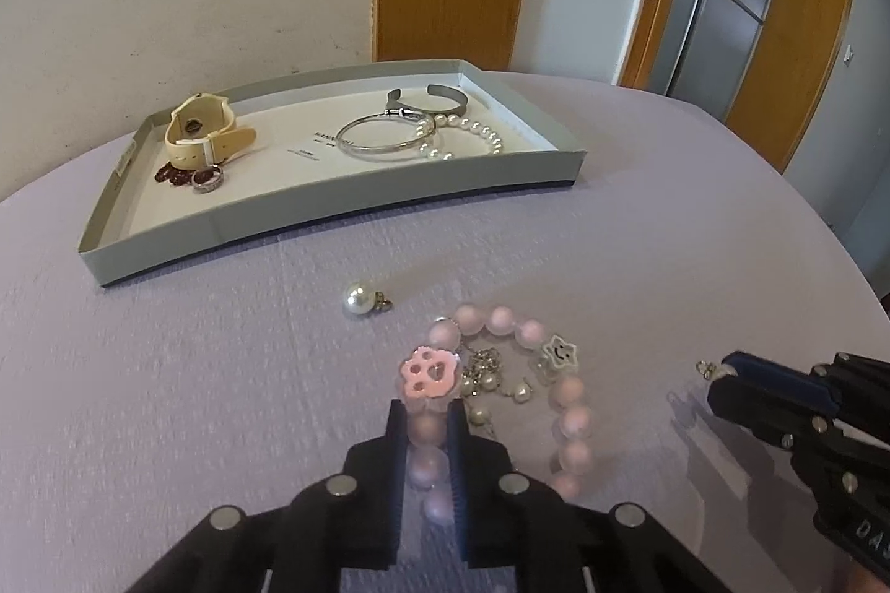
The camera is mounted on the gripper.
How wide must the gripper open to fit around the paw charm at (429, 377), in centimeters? My estimate is 2.1 cm.
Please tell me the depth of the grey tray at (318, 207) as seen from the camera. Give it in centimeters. Somewhere near 17.5 cm.
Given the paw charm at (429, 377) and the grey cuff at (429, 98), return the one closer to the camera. The closer one is the paw charm.
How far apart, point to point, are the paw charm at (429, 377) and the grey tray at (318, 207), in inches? About 4.0 in apart.
